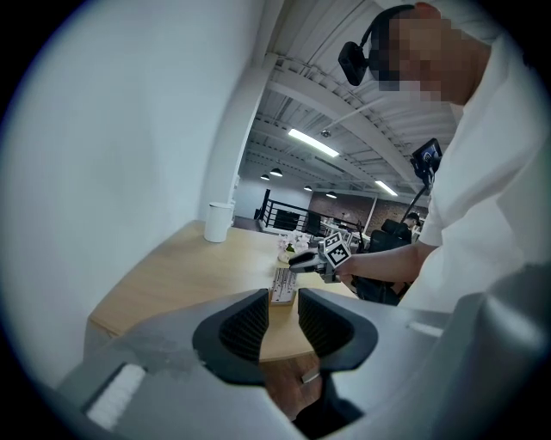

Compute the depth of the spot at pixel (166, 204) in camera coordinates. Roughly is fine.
519 mm

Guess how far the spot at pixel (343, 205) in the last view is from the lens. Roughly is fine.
4424 mm

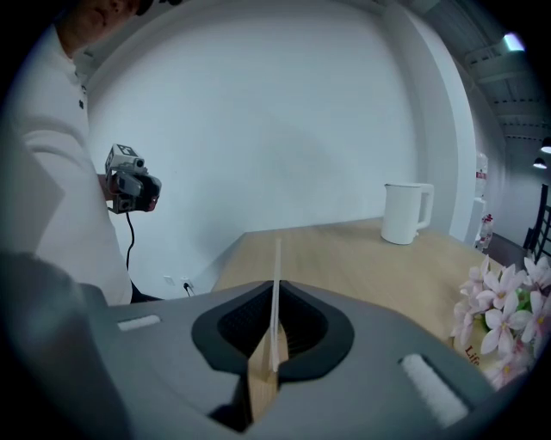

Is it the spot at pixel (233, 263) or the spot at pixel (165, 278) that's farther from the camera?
the spot at pixel (165, 278)

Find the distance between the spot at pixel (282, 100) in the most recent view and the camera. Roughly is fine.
491 mm

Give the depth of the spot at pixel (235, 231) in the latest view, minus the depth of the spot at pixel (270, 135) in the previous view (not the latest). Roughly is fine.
-2296 mm

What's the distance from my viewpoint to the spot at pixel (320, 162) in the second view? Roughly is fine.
579 mm

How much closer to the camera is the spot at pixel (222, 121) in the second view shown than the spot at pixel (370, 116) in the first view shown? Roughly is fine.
1098 mm

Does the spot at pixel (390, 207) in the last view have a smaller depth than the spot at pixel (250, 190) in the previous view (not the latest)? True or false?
true

